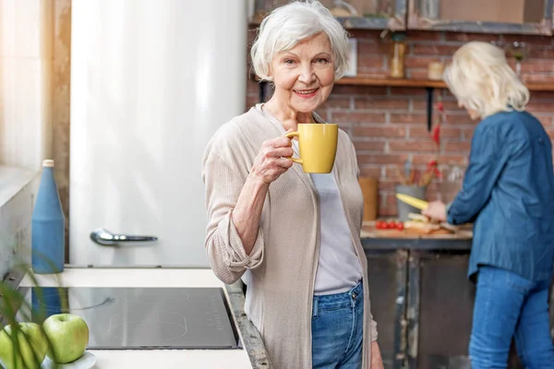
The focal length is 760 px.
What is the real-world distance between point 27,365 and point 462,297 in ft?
9.54

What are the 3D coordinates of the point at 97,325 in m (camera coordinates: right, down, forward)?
(-0.34, 0.27, 1.44)

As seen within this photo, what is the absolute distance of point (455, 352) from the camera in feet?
10.6

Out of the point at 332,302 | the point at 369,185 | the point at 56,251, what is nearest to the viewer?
the point at 332,302

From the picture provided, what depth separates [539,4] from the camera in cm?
346

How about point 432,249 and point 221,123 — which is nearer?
point 221,123

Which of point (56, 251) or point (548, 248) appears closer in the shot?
point (56, 251)

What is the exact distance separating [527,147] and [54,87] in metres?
1.85

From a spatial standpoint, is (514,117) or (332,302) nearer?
(332,302)

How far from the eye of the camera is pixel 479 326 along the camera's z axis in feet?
9.43

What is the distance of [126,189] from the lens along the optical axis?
8.02 feet

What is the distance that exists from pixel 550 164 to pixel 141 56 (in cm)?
158

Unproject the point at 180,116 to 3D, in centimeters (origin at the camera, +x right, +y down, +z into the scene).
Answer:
(-31, -22, 243)

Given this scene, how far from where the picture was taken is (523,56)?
373 centimetres

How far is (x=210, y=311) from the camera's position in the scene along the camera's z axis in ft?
5.17

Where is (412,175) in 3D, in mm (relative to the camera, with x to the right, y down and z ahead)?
(654, -42, 3686)

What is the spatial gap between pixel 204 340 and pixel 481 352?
71.0 inches

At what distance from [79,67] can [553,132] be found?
97.3 inches

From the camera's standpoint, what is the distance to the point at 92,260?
2449mm

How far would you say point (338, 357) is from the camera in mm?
1557

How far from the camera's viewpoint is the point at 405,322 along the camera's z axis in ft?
10.5

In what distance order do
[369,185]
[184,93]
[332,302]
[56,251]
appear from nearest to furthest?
1. [332,302]
2. [56,251]
3. [184,93]
4. [369,185]

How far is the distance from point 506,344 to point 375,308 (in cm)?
56
